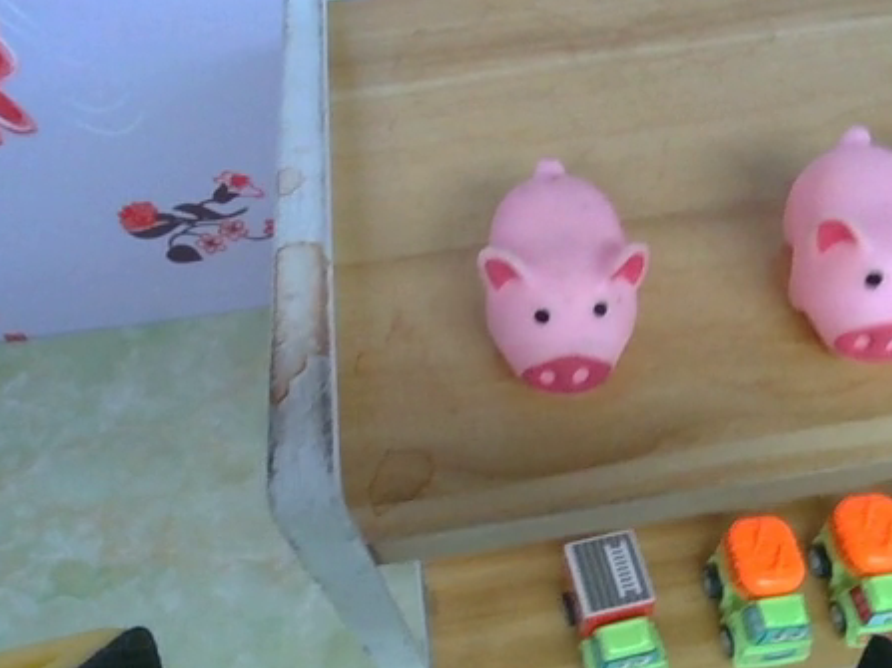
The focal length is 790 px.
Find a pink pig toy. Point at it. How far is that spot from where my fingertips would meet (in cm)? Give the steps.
Where the fingertips would meet: pixel (510, 621), depth ≈ 9.5 cm
Pink pig toy: pixel (561, 268), depth ≈ 15.0 cm
Ahead = object depth - fingertip depth = 15.0 - 9.5 = 5.5 cm
Right of the fingertips ≈ 1.1 cm
Down from the fingertips ≈ -5.0 cm
Total distance = √(ahead² + right² + down²) = √(5.5² + 1.1² + (-5.0)²) = 7.5 cm
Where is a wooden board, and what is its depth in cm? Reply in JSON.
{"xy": [689, 78], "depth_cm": 22.6}
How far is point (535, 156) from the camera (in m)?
0.21
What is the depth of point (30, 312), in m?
0.60
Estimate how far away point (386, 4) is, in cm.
25.8
